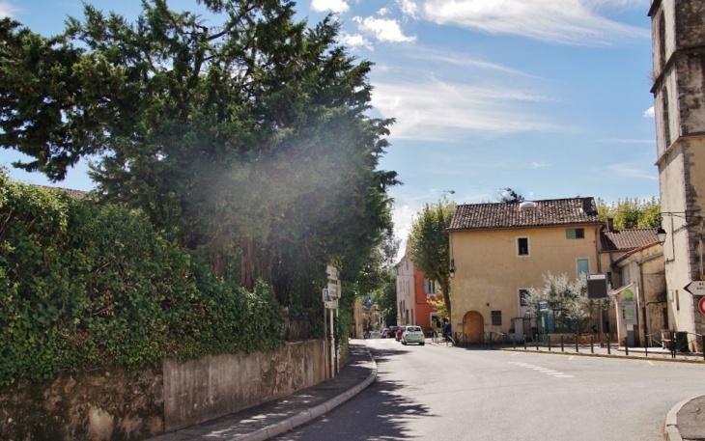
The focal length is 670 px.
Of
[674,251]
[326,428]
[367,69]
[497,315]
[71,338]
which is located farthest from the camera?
[497,315]

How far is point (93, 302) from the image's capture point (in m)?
8.92

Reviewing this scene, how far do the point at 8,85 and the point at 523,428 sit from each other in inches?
441

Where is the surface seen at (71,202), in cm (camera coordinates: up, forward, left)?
(24, 873, 366)

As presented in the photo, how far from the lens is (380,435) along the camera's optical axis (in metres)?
10.4

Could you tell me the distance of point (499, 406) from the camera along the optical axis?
511 inches

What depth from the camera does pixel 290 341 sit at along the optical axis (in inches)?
653

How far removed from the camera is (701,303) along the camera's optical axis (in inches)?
840

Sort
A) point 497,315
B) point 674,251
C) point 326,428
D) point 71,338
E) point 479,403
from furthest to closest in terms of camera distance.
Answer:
point 497,315 → point 674,251 → point 479,403 → point 326,428 → point 71,338

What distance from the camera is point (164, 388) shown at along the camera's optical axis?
33.8 feet

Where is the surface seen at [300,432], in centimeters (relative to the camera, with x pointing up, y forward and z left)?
(-350, 1102, 85)

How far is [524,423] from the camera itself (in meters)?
10.9

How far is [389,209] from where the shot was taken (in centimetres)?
2006

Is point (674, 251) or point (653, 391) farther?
point (674, 251)

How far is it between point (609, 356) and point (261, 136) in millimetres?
20508

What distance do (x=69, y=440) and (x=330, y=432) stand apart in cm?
407

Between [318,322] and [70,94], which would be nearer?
[70,94]

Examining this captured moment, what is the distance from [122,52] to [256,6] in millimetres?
3303

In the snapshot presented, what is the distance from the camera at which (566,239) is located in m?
47.6

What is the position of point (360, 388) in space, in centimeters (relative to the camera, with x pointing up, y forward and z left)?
(-450, 1792, -22)

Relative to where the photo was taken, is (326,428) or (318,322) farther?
(318,322)

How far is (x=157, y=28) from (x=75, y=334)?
8.55 m

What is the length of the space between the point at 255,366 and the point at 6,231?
7.00 metres
